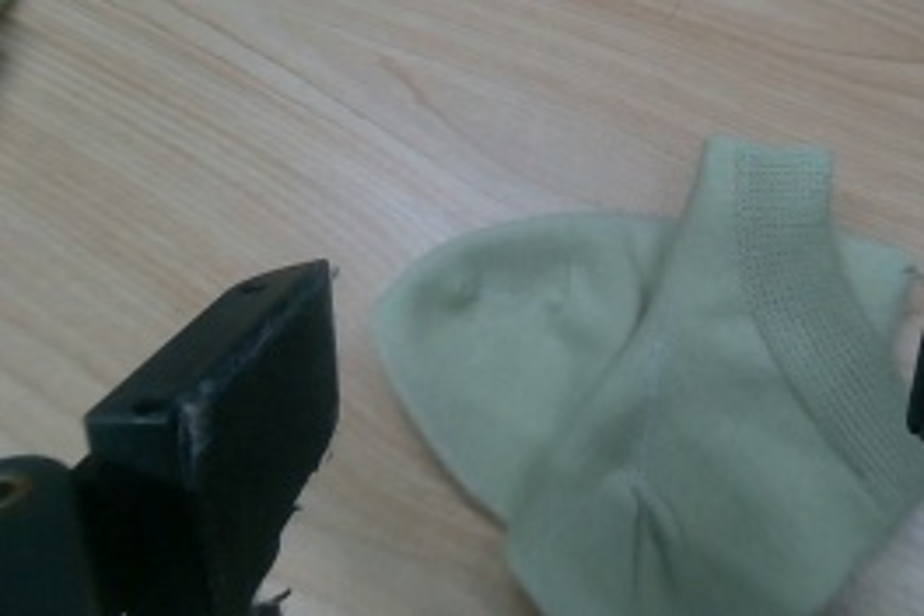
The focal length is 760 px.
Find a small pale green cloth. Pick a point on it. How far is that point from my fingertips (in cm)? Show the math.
Where the fingertips would meet: pixel (608, 316), depth: about 11.2 cm
Small pale green cloth: pixel (638, 365), depth: about 14.8 cm
Ahead = object depth - fingertip depth = 14.8 - 11.2 = 3.6 cm
Right of the fingertips: about 0.9 cm
Down from the fingertips: about 1.2 cm
Straight-line distance = sqrt(ahead^2 + right^2 + down^2) = sqrt(3.6^2 + 0.9^2 + 1.2^2) = 3.9 cm
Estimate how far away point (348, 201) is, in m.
0.175
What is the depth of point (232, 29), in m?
0.204
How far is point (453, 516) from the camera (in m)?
0.141
